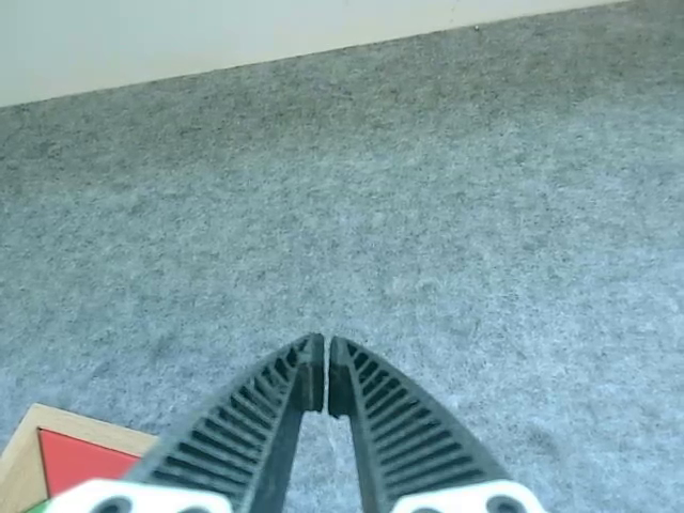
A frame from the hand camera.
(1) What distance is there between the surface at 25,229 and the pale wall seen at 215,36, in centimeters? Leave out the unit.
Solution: 18.6
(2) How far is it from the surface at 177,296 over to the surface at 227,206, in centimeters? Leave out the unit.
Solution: 6.3
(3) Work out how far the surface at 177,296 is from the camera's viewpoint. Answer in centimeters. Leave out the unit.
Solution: 25.8
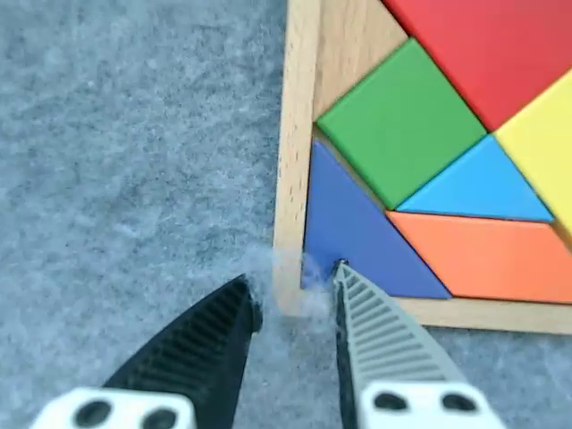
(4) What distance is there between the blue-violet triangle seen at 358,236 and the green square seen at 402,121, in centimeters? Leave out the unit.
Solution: 3.6
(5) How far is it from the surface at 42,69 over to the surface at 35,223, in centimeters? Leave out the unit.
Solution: 5.0
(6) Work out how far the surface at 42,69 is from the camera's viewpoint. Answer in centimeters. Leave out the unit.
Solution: 12.5
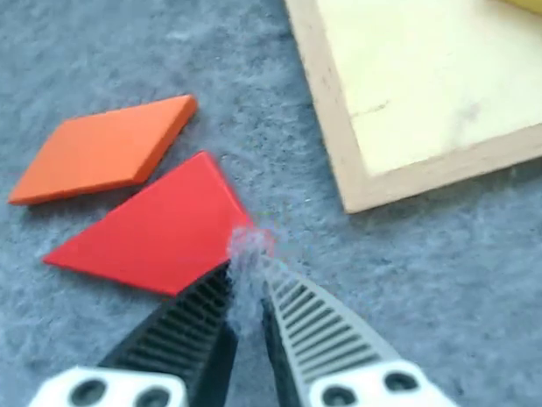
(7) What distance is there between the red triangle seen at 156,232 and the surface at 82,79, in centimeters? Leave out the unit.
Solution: 6.5
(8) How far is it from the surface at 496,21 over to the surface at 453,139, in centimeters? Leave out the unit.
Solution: 4.0
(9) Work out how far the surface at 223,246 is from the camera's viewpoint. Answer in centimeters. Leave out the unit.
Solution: 12.6
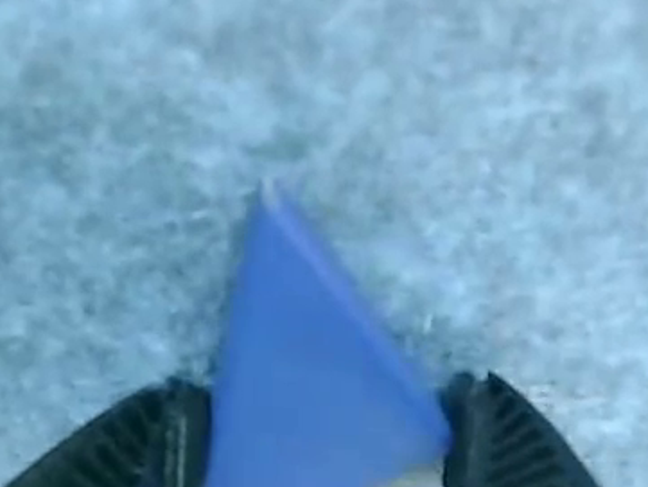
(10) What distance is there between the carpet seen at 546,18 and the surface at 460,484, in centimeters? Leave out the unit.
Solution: 5.7
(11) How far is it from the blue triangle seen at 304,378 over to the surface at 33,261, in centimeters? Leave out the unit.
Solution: 3.7
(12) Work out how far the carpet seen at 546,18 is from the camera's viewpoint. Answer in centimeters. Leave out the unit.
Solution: 9.0
